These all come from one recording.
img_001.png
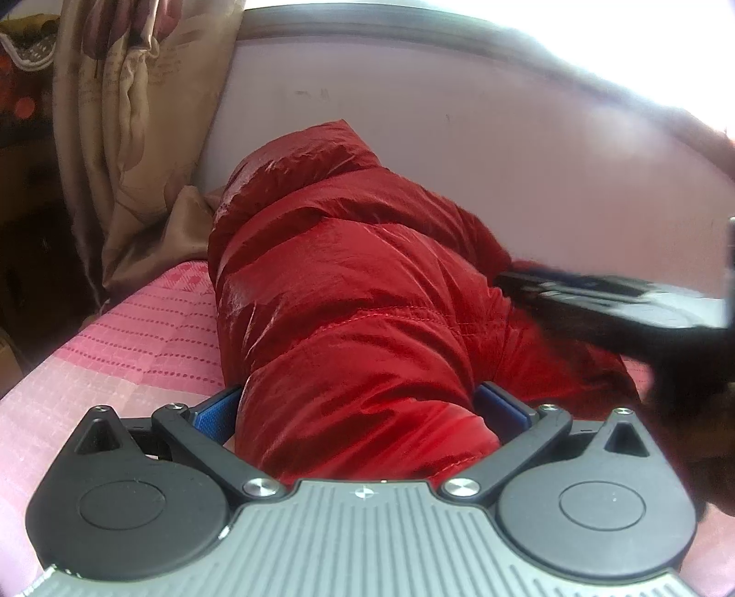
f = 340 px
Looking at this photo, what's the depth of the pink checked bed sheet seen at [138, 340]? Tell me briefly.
It's 273 mm away.
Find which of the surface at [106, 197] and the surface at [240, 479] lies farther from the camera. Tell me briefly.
It's the surface at [106, 197].
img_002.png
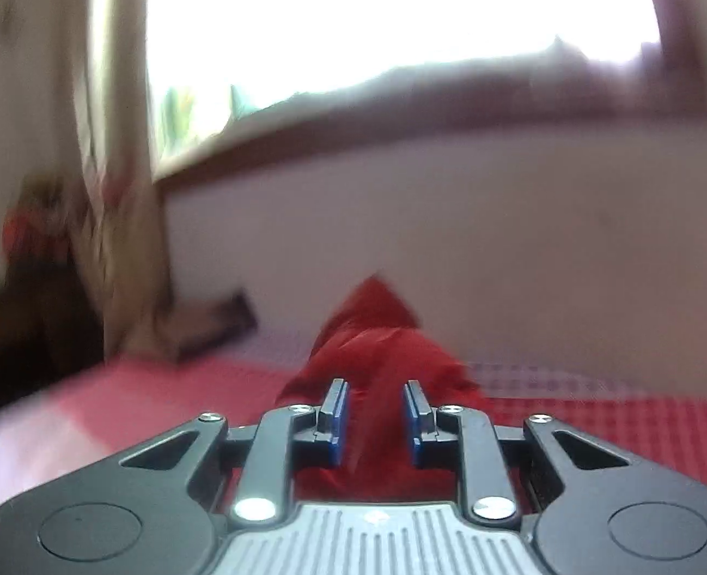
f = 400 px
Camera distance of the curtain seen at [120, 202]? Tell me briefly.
Close to 966 mm.
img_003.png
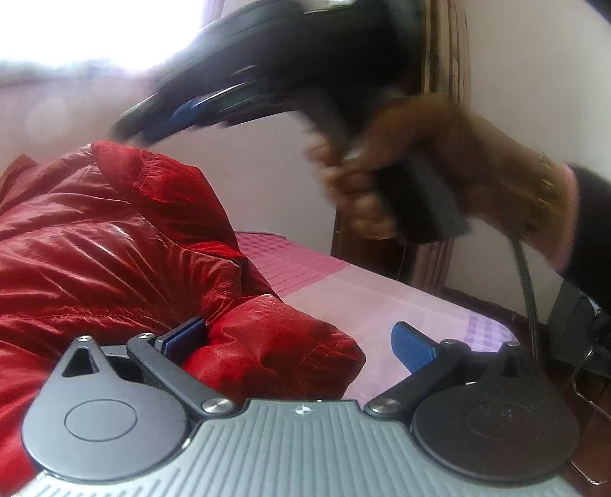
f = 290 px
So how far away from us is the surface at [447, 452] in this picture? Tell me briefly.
40 mm.
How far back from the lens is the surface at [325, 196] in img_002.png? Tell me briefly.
About 653 mm from the camera.
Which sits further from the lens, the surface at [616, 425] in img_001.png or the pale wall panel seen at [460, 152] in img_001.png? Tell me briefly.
The more distant is the pale wall panel seen at [460, 152] in img_001.png.
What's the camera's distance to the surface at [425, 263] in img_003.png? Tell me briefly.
That's 1403 mm.
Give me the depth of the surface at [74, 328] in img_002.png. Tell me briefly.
Roughly 1217 mm.
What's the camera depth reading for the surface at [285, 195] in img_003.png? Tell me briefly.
About 741 mm from the camera.
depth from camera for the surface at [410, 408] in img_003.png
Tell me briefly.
About 59 mm from the camera.
